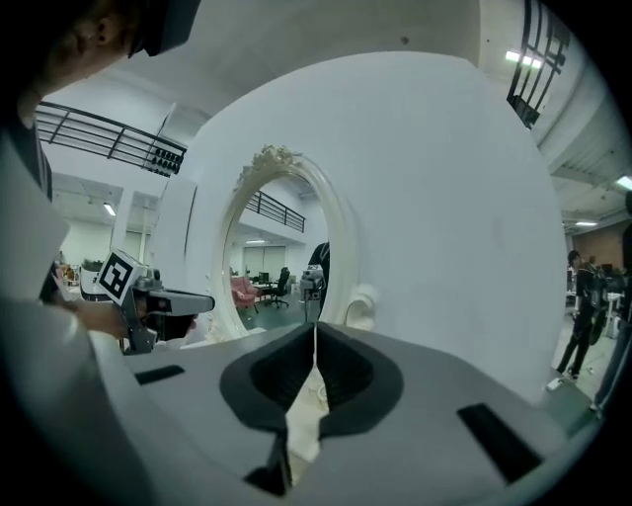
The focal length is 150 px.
> How far from the camera would you say the spot at pixel (247,173) is? A rough figure will do.
About 18 inches
> Please tell me the depth of the spot at pixel (425,220) as seen from the camera. A rough figure will do.
About 9 inches
> What distance is there between the spot at pixel (247,173) and the spot at pixel (259,179)? A rough figure will do.
About 2 inches
> Which would the camera see as farther away: the spot at pixel (349,204) or the spot at pixel (259,179)?
The spot at pixel (259,179)
> Say which is more distant from the camera: the spot at pixel (313,179) or the spot at pixel (276,139).
The spot at pixel (276,139)
> is the camera less than 6 inches away from the spot at pixel (351,228)
Return a boolean.
False
